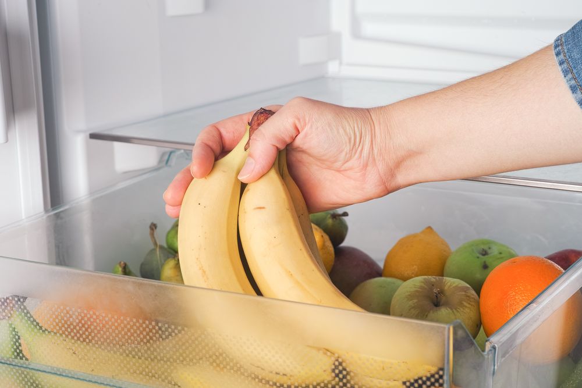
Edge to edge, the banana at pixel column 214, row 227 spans 0.041 m.
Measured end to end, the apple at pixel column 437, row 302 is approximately 0.065 m.
